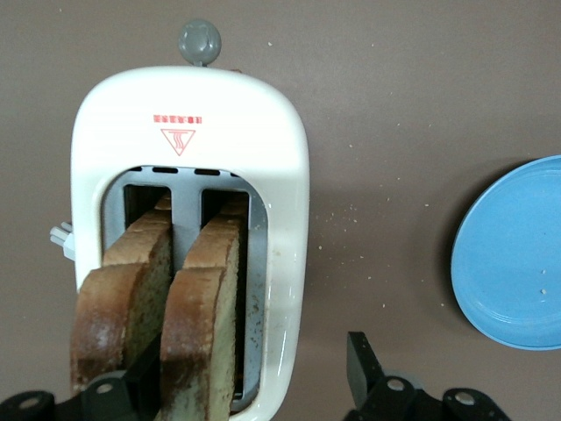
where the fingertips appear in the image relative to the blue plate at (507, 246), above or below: below
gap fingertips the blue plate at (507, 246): 29.9 centimetres
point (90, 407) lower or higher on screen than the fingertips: lower
